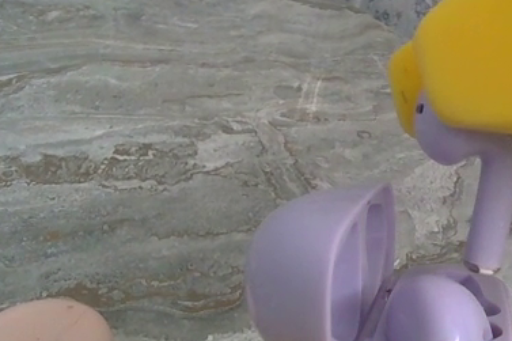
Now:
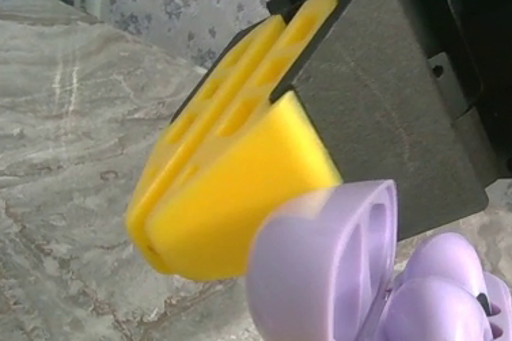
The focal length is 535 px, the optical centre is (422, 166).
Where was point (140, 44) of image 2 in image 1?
[393, 33]
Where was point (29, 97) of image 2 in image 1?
[306, 60]
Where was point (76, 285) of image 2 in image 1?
hidden
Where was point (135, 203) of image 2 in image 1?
moved
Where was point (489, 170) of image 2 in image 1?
moved
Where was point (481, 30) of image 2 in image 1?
out of view
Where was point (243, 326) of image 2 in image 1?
hidden
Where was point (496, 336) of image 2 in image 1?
on the gripper
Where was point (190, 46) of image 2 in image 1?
hidden
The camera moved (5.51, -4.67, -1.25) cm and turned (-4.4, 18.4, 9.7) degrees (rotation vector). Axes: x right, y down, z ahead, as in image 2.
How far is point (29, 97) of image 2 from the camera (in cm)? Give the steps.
Match in image 1: (306, 60)
Lens distortion: too large to triangulate
Depth by eye ≈ 46.3 cm
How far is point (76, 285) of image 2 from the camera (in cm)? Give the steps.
Match in image 1: hidden, so can't triangulate
Depth by eye ≈ 32.9 cm
